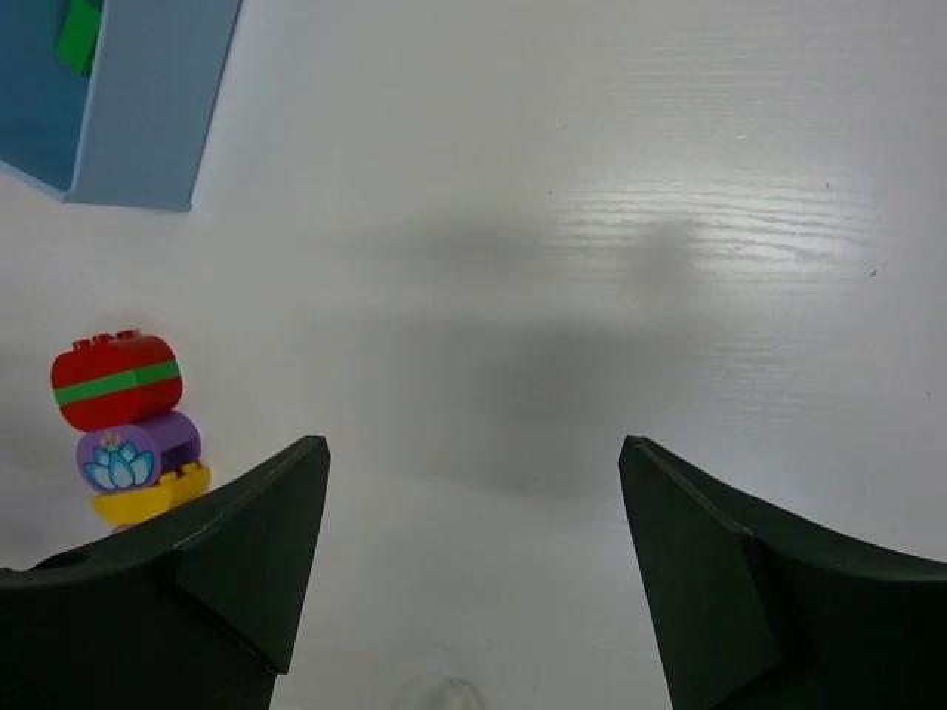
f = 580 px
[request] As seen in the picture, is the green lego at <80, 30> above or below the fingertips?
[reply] The green lego at <80, 30> appears above the fingertips in the picture.
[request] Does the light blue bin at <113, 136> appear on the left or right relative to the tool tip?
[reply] My answer: left.
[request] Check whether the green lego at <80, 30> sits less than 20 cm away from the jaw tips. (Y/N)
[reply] N
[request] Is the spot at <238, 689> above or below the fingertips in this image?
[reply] The spot at <238, 689> appears below the fingertips in the image.
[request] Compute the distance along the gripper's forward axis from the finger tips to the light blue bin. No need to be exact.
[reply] 17 cm from the fingertips.
